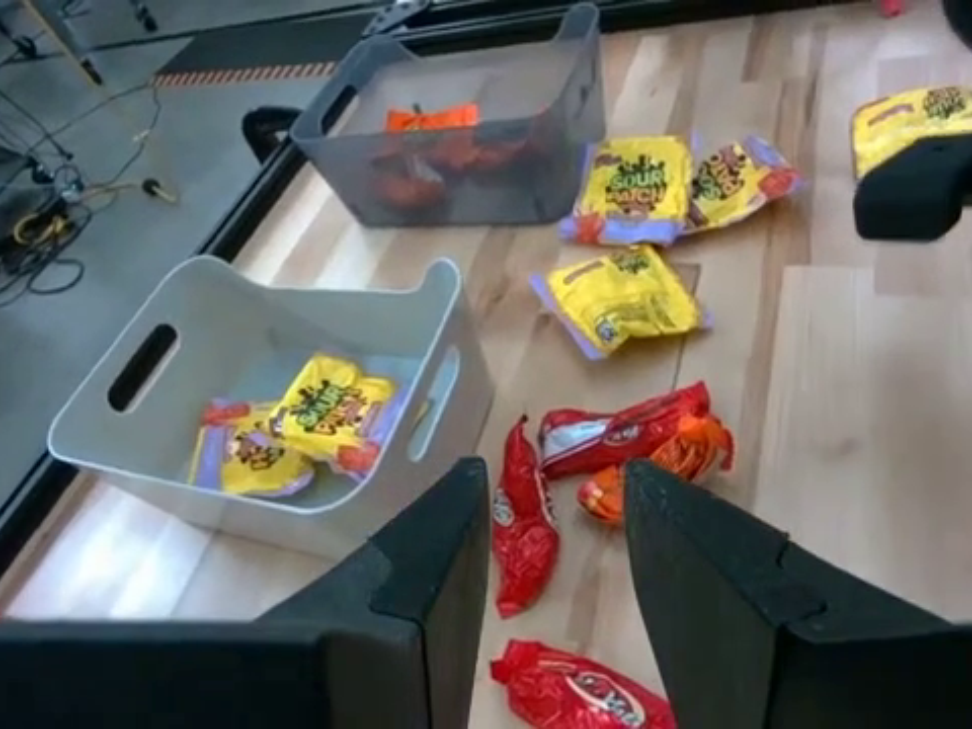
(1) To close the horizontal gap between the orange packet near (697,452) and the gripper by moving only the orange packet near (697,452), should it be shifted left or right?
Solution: left
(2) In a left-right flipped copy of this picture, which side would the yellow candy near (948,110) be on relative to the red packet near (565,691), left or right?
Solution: left
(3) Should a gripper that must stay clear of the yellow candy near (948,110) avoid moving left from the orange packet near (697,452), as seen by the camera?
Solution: no
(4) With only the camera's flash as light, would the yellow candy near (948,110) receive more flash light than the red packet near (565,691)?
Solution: no
